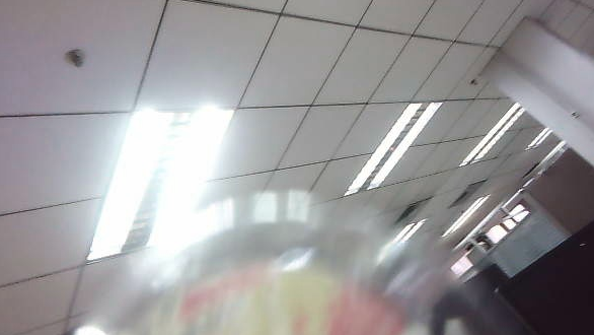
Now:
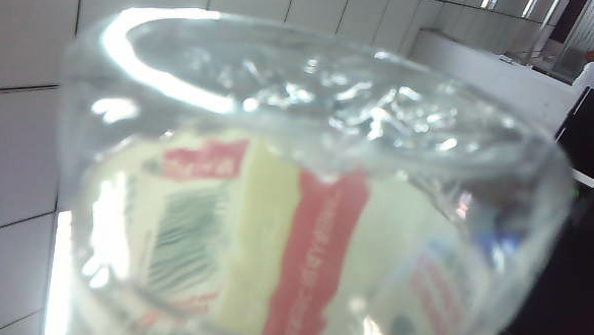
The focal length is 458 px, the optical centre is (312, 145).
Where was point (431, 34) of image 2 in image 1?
[535, 25]
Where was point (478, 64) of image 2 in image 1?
[578, 68]
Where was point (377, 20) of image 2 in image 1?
out of view
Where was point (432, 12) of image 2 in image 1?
[543, 2]
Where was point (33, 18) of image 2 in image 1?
out of view
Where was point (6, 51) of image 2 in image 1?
out of view
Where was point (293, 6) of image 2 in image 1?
out of view
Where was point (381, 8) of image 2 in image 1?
out of view
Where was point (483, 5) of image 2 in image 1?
out of view
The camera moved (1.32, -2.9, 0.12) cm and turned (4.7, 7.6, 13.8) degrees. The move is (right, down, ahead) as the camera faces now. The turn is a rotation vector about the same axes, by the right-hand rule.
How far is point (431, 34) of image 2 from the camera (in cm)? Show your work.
Same point in image 1: (535, 25)
Lens distortion: small
With the camera's turn undone = (535, 25) rotated by (-4.7, -7.6, -13.8) degrees = (433, 30)
Shift in y = 30 - 34 = -4 px, too small to triangulate
Estimated depth: about 376.5 cm
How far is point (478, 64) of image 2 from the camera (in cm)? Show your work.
Same point in image 1: (578, 68)
Lens distortion: small
With the camera's turn undone = (578, 68) rotated by (-4.7, -7.6, -13.8) degrees = (480, 60)
Shift in y = 60 - 64 = -4 px, too small to triangulate
Estimated depth: about 365.7 cm
